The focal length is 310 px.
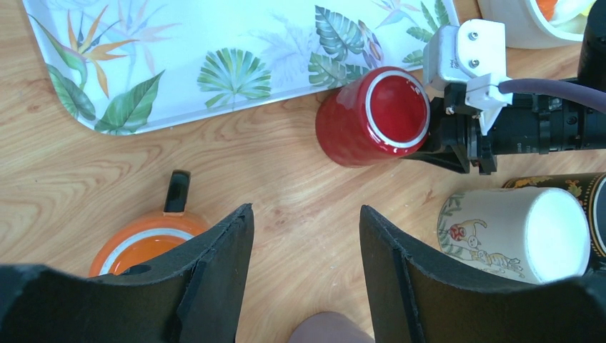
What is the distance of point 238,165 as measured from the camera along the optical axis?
302 millimetres

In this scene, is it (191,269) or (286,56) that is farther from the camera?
(286,56)

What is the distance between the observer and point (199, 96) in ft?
0.95

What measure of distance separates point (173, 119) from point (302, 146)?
12.8 cm

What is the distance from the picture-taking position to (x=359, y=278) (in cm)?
34.1

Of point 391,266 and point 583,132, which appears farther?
point 583,132

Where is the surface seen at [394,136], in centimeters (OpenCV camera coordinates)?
(7.2, -3.1, 25.8)

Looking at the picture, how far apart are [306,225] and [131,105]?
199mm

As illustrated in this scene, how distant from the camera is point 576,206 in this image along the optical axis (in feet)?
1.03

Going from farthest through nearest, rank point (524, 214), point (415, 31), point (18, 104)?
point (415, 31) → point (524, 214) → point (18, 104)

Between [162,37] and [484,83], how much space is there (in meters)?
0.27

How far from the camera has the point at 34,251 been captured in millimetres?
239

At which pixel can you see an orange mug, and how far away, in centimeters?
(146,243), 19.4 centimeters

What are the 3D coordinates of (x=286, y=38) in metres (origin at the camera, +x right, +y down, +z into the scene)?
(-0.023, -0.143, 0.323)

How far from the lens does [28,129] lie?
0.24 meters

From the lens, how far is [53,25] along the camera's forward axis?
0.822ft

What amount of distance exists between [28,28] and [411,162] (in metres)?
0.39

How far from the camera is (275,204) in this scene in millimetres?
313
